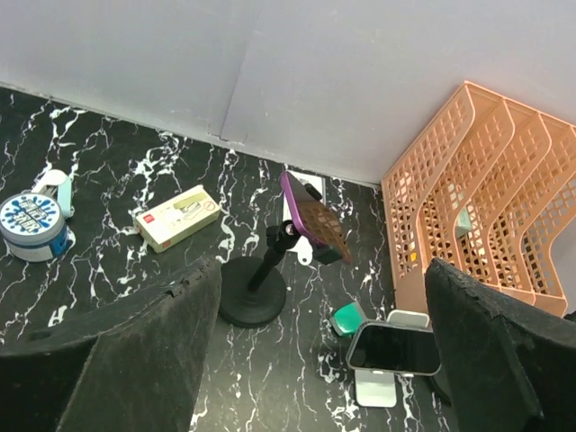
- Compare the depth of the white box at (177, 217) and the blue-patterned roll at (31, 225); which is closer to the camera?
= blue-patterned roll
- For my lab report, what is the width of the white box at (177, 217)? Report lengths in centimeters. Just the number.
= 5.9
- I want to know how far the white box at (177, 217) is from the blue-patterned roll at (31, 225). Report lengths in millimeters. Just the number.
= 174
